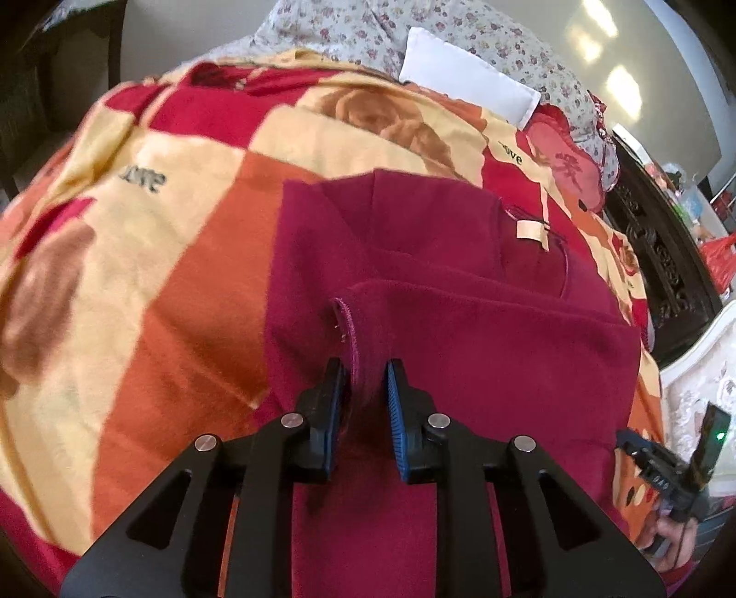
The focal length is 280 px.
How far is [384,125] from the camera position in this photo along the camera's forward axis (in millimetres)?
273

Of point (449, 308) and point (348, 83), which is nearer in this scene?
point (449, 308)

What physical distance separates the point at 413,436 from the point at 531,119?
94.8cm

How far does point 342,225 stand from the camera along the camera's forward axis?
158 mm

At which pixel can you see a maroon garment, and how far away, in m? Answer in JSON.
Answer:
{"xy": [460, 331], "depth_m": 0.173}

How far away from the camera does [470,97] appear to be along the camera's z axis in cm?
54.7

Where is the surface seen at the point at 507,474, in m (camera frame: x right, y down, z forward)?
(0.041, 0.050, 0.063)

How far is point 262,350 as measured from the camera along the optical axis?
6.03 inches

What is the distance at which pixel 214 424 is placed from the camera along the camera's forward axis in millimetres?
126

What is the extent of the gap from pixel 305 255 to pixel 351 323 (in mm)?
57

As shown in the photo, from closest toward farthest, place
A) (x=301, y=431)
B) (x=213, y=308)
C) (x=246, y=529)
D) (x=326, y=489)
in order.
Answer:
(x=246, y=529) < (x=301, y=431) < (x=326, y=489) < (x=213, y=308)

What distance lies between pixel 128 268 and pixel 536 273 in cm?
31.6

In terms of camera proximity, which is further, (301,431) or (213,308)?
(213,308)

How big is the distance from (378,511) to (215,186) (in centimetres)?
23.7

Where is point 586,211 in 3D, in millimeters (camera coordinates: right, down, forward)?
(508, -204, 477)

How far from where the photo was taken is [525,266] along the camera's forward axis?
0.22 metres

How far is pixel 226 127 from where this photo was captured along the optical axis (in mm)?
181

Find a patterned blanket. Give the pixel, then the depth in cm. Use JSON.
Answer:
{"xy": [138, 257], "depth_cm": 13.4}

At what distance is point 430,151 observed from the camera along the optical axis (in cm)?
30.1
